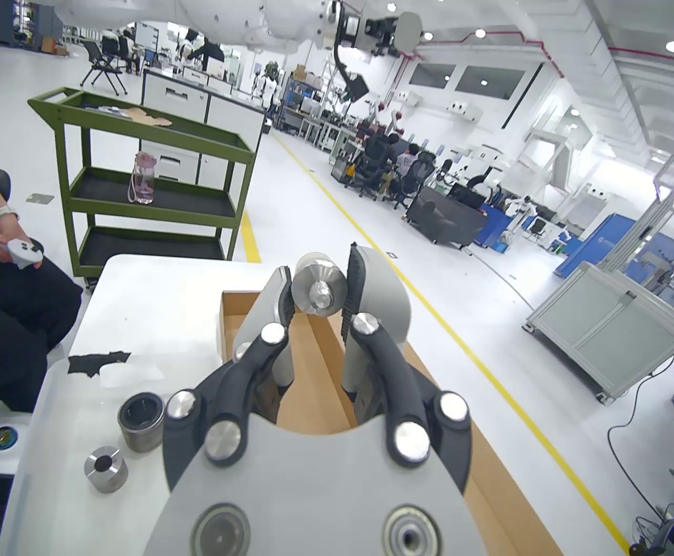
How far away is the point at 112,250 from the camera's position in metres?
1.17

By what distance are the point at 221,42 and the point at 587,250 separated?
5141 millimetres

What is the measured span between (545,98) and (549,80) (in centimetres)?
30.7

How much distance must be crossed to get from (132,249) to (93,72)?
4665 millimetres

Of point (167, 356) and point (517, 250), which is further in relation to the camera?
point (517, 250)

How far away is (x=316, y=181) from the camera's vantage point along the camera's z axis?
3709 millimetres

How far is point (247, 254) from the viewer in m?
1.74

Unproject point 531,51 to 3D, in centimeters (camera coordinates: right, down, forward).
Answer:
(365.2, -391.6, 406.0)

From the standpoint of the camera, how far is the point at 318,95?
5348 millimetres

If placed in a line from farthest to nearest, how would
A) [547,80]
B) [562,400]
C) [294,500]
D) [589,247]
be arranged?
1. [547,80]
2. [589,247]
3. [562,400]
4. [294,500]

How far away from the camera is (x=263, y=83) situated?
5011 millimetres

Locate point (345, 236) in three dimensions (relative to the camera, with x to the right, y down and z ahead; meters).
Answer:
(0.156, -0.315, 2.500)

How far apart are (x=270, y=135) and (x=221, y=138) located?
4.66 metres

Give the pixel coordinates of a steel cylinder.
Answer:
(316,279)

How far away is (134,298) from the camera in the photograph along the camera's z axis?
0.50 meters

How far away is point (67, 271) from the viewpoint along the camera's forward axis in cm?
112.0

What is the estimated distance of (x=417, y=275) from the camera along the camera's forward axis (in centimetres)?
236.0

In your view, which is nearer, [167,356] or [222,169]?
[167,356]
